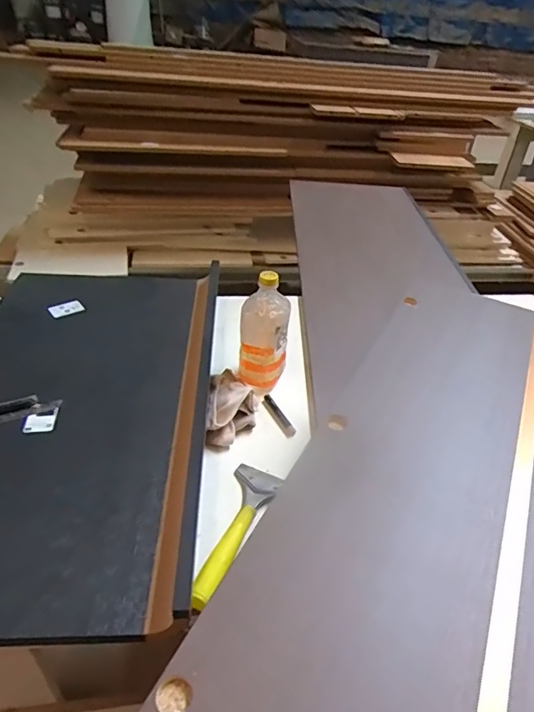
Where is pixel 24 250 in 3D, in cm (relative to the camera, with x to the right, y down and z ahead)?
(-92.7, -40.4, 189.1)

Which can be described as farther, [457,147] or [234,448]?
[457,147]

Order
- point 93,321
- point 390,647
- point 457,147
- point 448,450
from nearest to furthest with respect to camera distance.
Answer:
point 390,647 → point 448,450 → point 93,321 → point 457,147

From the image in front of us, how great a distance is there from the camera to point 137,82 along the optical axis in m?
1.848

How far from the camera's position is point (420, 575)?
0.585 m

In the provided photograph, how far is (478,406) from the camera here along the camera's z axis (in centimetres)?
82.7

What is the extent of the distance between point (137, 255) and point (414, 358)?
57.04 inches

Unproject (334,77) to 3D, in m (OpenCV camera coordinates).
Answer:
(0.284, -1.173, 2.023)

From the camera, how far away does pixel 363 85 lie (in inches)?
81.64

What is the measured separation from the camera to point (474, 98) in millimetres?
2011

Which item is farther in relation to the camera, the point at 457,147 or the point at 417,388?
the point at 457,147

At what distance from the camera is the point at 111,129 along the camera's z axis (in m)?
1.874

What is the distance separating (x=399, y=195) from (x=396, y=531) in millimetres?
1459

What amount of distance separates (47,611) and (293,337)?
2.174 ft

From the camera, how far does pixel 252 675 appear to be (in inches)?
19.17

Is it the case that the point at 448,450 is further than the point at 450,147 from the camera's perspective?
No

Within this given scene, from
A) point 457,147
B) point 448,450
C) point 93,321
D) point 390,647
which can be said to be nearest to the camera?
point 390,647

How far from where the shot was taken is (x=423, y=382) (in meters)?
0.857

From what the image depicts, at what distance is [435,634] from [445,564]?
0.292 feet

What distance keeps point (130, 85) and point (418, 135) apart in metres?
1.138

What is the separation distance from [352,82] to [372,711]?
2.216 m

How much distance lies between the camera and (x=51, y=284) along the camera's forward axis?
1.102 meters

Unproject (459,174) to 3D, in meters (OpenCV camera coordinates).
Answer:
(0.840, -0.789, 2.080)
